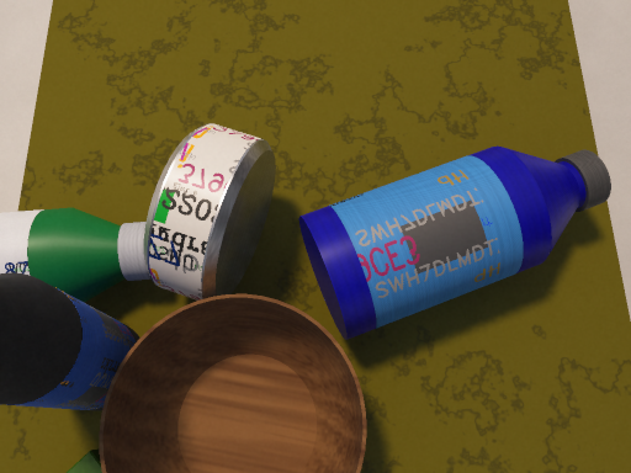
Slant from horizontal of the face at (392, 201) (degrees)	29
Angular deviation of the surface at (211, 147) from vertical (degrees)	65
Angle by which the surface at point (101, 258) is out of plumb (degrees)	54
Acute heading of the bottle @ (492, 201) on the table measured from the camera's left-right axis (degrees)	21
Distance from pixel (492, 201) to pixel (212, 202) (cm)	12.6
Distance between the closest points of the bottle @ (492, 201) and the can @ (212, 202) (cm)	2.1
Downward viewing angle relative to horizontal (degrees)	71
